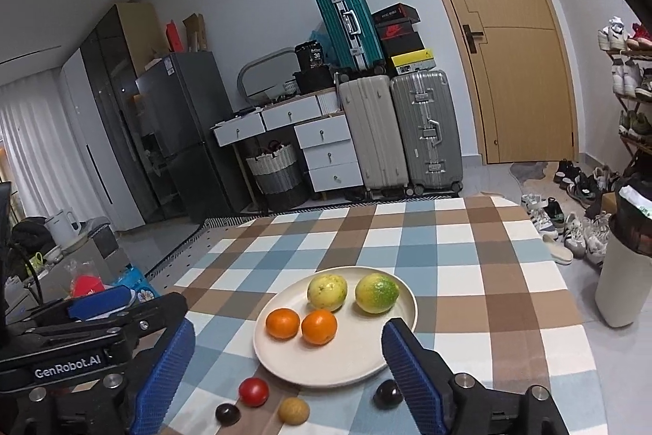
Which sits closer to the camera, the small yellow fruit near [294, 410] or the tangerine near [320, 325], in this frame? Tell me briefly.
The small yellow fruit is the nearer one.
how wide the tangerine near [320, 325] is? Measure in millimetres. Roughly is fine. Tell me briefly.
I'd estimate 40 mm.
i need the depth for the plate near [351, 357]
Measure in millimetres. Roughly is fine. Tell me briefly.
It's roughly 298 mm from the lens.
